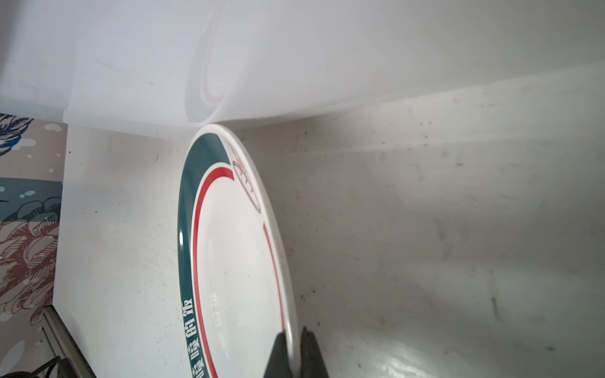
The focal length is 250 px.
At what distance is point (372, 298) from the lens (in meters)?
0.12

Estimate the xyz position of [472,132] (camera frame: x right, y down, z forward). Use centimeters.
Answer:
(6.2, -1.9, 9.6)

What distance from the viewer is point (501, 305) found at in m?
0.09

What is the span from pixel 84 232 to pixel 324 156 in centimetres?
47.7

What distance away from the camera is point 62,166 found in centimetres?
58.1

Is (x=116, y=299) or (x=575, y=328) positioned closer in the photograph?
(x=575, y=328)

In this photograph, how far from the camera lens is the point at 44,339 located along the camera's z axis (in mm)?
530

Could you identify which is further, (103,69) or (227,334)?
(227,334)

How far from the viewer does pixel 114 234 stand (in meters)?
0.33

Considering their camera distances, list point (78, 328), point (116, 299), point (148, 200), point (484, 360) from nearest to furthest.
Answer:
point (484, 360)
point (148, 200)
point (116, 299)
point (78, 328)

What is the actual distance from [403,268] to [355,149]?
0.178ft

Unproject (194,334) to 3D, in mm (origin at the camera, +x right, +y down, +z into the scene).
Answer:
(-84, 106, 190)

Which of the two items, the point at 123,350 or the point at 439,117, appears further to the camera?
the point at 123,350

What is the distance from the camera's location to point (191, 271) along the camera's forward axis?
202 mm

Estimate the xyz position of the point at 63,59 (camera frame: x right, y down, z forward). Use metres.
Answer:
(-0.059, -0.030, 0.062)

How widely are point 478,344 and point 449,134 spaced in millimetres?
73

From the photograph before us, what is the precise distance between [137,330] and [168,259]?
0.338ft

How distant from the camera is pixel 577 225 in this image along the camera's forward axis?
0.08 meters

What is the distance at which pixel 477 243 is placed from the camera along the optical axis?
3.60 inches

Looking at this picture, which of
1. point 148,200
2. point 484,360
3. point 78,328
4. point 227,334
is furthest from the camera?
point 78,328

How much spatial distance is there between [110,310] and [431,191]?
1.311ft

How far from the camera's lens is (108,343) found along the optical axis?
31.5cm

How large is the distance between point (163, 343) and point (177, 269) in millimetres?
71
